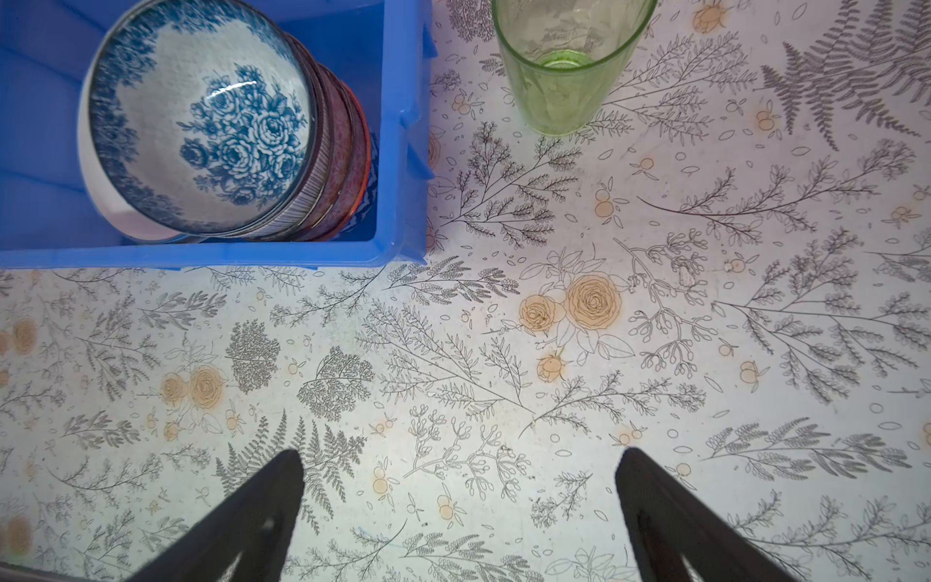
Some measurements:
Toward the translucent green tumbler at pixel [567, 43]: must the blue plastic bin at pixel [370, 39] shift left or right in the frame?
Right
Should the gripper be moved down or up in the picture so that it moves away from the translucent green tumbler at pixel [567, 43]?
Down
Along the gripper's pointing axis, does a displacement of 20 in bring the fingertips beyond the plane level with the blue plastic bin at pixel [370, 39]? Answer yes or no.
Yes
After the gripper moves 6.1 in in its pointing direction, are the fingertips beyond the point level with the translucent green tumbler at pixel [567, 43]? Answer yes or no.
No
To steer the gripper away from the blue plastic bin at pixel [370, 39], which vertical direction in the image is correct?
Down
